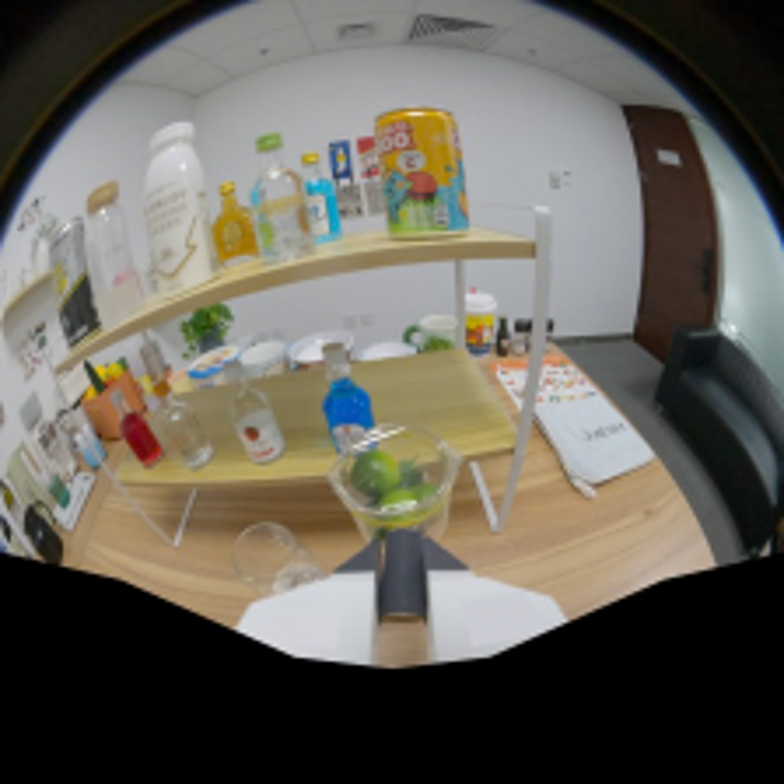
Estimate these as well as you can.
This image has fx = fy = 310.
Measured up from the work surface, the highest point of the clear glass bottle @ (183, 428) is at 25.1 centimetres.
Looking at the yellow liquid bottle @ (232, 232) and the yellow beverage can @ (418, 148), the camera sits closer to the yellow beverage can.
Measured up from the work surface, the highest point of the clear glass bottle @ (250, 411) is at 23.7 centimetres.
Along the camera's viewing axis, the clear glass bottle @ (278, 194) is 14.8 centimetres out.
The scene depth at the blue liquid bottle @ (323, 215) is 24.0 centimetres.
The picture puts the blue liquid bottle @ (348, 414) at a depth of 23.8 centimetres.
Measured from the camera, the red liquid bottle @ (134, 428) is 24.5 centimetres away.
